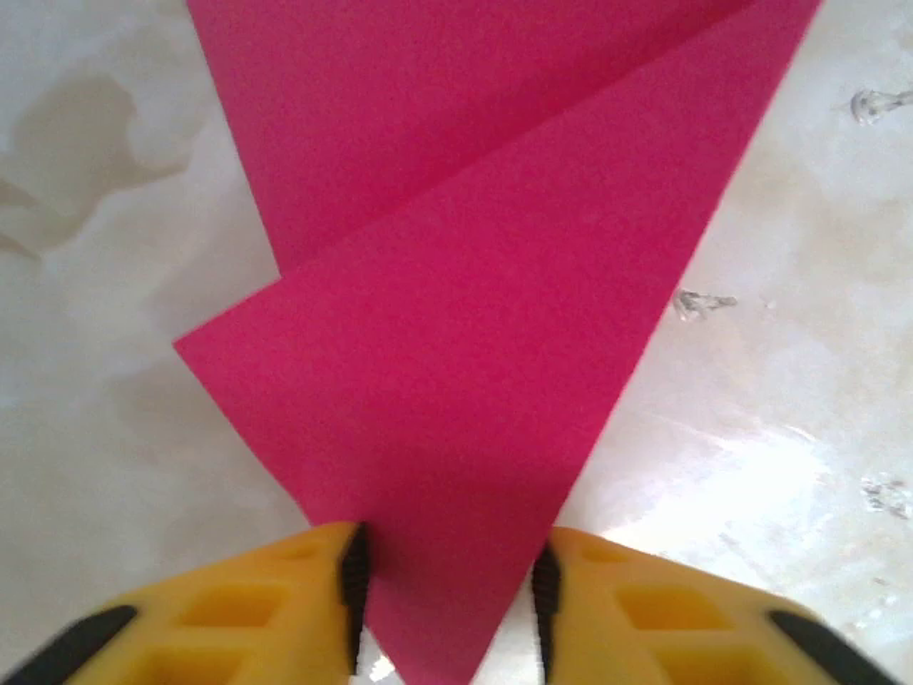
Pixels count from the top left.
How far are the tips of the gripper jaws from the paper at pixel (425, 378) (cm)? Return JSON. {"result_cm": 3}
